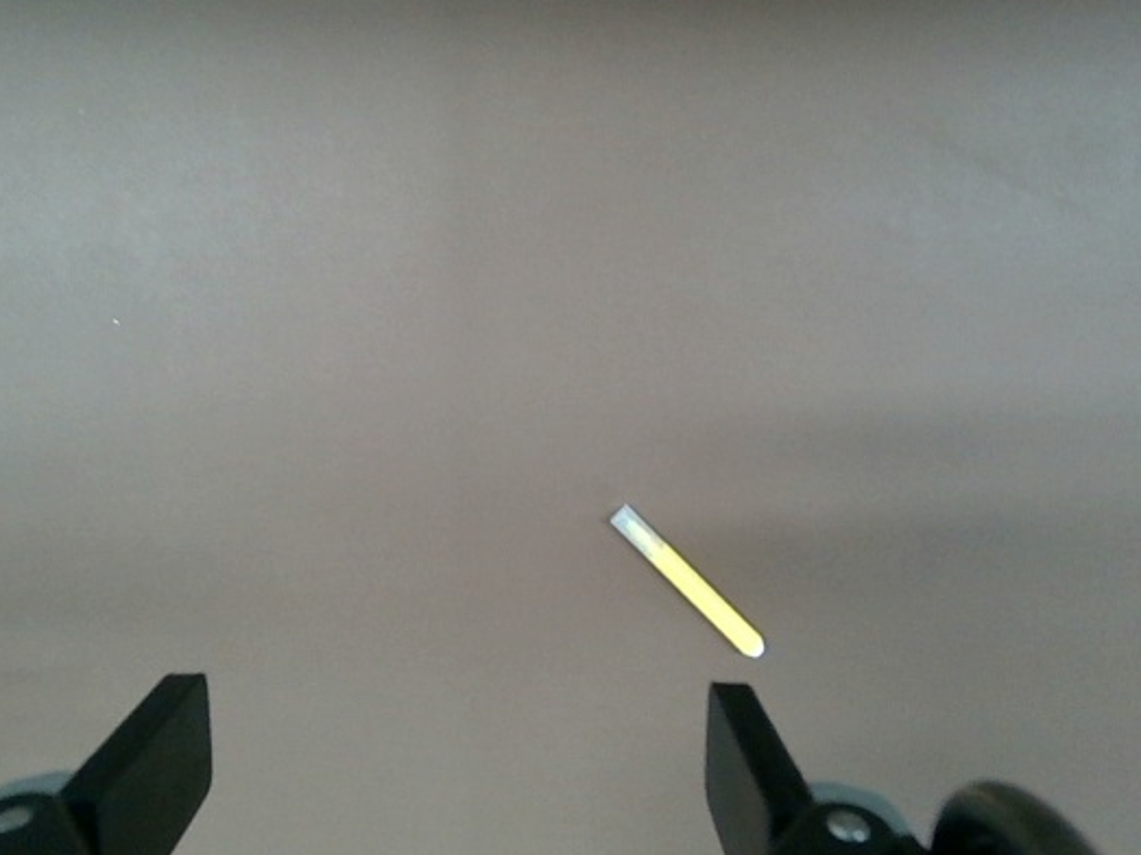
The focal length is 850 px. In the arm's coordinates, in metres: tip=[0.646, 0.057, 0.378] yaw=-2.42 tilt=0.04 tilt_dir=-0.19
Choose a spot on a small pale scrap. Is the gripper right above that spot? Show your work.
Small pale scrap: at (629, 522)
Going straight down, the gripper lands at: (512, 432)
Offset right in the picture ≈ 0.074 m
Offset up in the picture ≈ -0.058 m
Picture right, in the arm's axes = (cos(yaw), sin(yaw)) = (cos(-2.42), sin(-2.42)) = (-0.751, -0.661)
Picture up, in the arm's axes = (-sin(yaw), cos(yaw)) = (0.661, -0.751)
Move = offset right * picture right + offset up * picture up = 0.074 * (-0.751, -0.661) + (-0.058) * (0.661, -0.751) = (-0.094, -0.005) m
Goal = tip + move = (0.646, 0.057) + (-0.094, -0.005) = (0.552, 0.052) m
Distance to move = sqrt((-0.094)^2 + (-0.005)^2) = 0.094 m
Lined up (within 0.02 m)? 0.094 >= 0.02, so no
